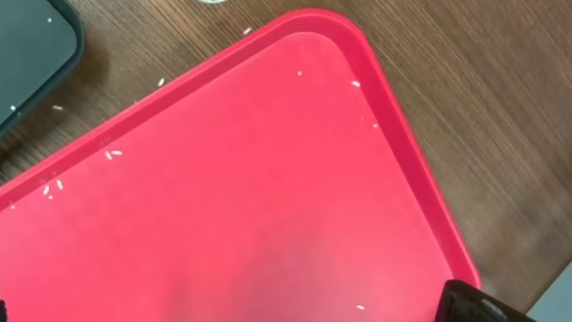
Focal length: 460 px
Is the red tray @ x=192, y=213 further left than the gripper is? Yes.
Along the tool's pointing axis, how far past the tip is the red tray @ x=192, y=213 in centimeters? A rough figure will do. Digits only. 21
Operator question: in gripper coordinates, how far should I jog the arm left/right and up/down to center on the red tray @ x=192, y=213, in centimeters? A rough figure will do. 2 left, then 12 down
